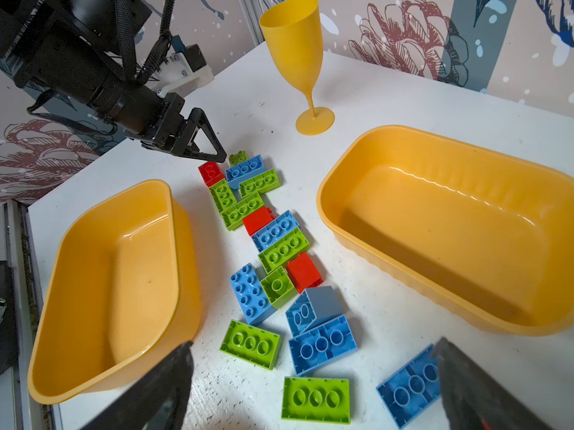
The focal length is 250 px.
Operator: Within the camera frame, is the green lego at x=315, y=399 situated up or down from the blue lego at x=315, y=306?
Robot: Down
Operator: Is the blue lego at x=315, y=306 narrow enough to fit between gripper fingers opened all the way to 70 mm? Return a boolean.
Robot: True
